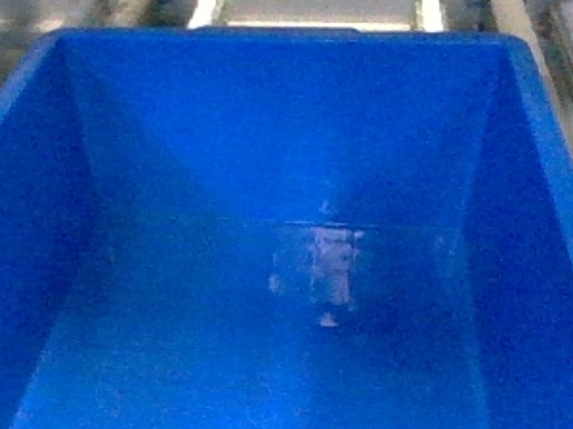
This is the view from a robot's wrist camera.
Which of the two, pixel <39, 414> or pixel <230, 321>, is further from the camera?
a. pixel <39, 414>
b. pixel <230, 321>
b
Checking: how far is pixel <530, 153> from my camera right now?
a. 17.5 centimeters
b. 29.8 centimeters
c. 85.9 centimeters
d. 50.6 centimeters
d
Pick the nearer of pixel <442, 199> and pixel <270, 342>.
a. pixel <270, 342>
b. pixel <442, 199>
a
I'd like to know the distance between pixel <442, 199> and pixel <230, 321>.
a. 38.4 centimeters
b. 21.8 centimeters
b
